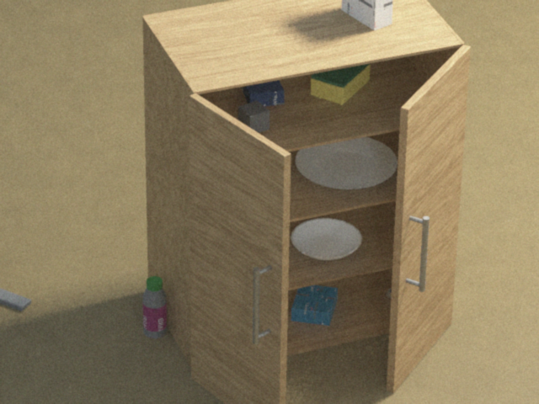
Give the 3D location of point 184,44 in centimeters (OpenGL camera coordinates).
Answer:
(-14.5, 26.9, -397.7)

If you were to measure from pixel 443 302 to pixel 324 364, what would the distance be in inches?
9.62

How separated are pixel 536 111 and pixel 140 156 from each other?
2.792 feet

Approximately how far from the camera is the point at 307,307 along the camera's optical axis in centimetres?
428.9

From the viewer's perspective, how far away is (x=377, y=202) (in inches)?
161.73

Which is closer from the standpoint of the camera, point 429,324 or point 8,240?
point 429,324

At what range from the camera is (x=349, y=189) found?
4139mm

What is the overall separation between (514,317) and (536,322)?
4.2 centimetres

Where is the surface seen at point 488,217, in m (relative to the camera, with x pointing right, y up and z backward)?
(0.430, -0.031, -4.604)

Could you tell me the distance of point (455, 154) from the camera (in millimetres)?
4066

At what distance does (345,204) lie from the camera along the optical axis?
161.37 inches

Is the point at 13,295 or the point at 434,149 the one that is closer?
the point at 434,149

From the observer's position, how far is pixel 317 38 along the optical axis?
157.46 inches

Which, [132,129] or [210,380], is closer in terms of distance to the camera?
[210,380]

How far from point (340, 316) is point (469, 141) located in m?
0.680

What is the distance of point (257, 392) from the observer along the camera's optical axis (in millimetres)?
4003

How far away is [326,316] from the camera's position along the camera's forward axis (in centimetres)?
428.0
